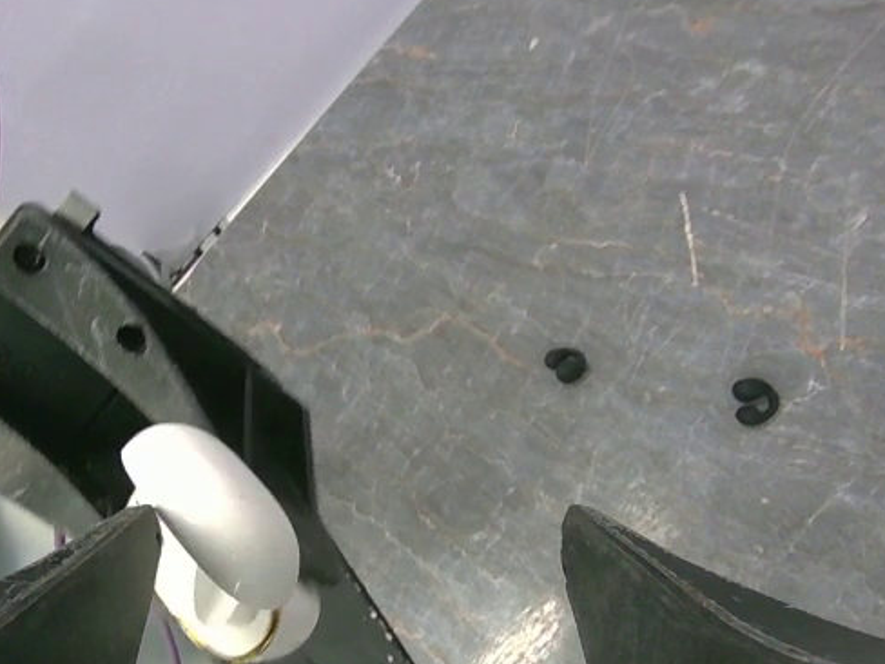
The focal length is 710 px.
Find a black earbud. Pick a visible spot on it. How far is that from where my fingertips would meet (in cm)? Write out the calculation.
Where the fingertips would meet: at (359, 523), depth ≈ 14.9 cm
Black earbud: at (757, 394), depth ≈ 38.6 cm
Ahead = object depth − fingertip depth = 38.6 − 14.9 = 23.7 cm
Right of the fingertips ≈ 21.5 cm
Down from the fingertips ≈ -3.7 cm
Straight-line distance = √(ahead² + right² + down²) = √(23.7² + 21.5² + (-3.7)²) = 32.2 cm
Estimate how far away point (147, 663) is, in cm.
57.2
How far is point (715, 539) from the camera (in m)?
0.383
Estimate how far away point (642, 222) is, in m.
0.465
